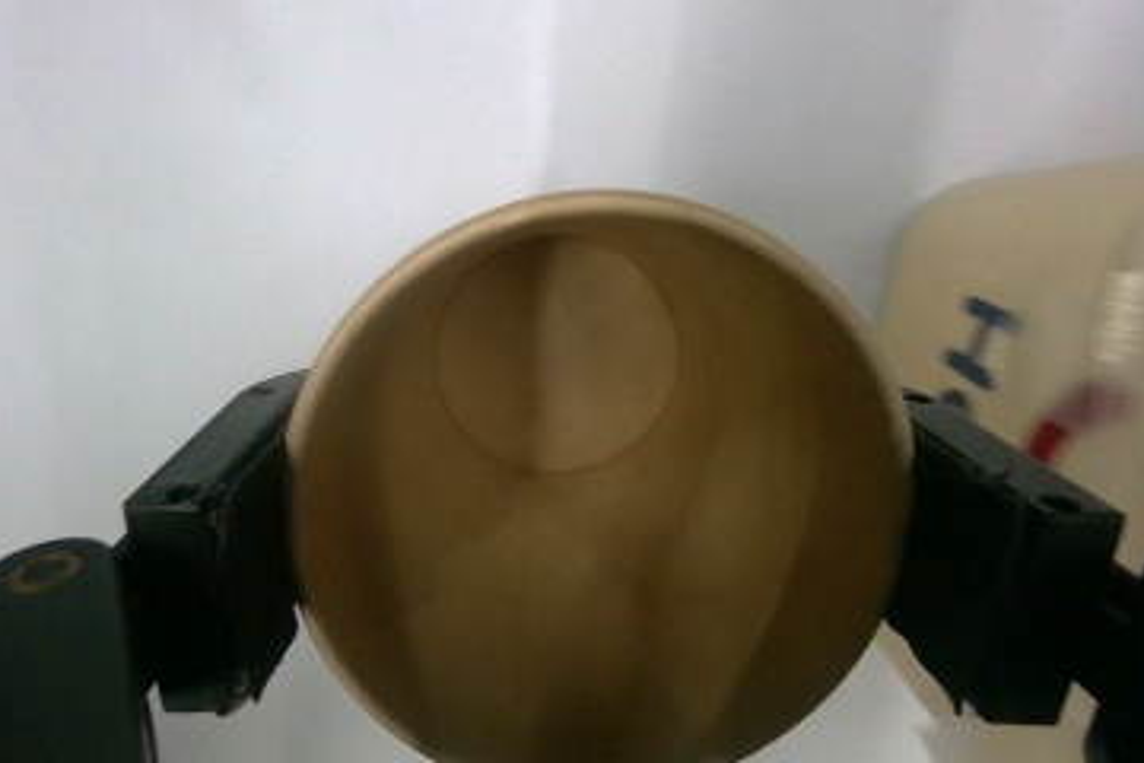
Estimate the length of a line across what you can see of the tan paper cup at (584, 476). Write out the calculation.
Actual size ~ 7.0 cm
Opposite edges: (297, 476), (907, 476)
Size in the image = 907 - 297 = 610 px
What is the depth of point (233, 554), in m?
0.069
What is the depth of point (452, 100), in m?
0.192
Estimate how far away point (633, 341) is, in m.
0.152
